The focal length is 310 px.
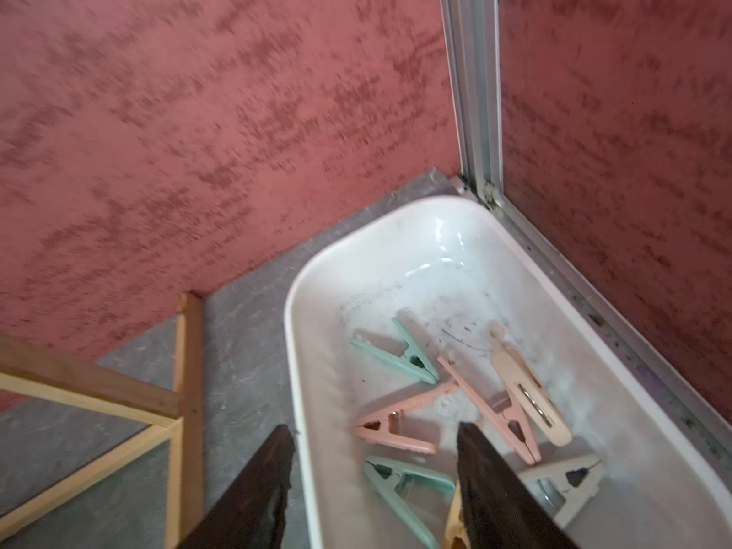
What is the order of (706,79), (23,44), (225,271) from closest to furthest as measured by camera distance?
1. (706,79)
2. (23,44)
3. (225,271)

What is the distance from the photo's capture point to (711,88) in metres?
0.128

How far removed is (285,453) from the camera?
3.56 inches

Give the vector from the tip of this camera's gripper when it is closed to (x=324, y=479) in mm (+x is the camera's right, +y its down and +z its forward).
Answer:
(-25, 58, 79)

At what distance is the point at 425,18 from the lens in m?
0.259

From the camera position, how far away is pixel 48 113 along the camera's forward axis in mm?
224

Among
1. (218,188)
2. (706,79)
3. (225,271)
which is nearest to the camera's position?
(706,79)

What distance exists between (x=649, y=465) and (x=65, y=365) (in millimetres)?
334

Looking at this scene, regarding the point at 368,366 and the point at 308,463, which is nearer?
the point at 308,463

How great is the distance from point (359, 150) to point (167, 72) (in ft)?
0.552

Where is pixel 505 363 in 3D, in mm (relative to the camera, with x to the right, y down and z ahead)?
(92, 54, 202)

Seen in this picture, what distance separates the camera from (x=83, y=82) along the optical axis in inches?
8.62

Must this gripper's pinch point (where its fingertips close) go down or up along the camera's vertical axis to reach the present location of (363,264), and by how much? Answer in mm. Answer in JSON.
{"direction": "up", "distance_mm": 58}

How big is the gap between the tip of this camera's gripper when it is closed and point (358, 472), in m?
0.130

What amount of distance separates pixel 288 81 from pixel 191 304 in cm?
25.4

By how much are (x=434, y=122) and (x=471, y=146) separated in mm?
46

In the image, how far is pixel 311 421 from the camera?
0.627 feet

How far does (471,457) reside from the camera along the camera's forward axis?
0.083m

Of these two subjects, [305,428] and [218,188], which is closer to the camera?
[305,428]

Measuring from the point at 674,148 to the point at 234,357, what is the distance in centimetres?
36.5

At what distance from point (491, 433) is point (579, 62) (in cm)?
22.1

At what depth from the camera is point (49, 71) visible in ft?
0.689

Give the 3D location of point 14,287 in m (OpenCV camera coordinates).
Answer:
(-0.339, 0.012, 0.302)

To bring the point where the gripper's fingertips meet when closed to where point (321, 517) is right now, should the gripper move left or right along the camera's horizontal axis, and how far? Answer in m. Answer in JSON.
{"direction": "left", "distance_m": 0.025}

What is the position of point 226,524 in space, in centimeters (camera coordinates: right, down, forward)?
(-2.7, 4.5, 6.1)

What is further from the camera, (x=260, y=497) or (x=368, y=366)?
(x=368, y=366)

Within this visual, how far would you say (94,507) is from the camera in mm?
286
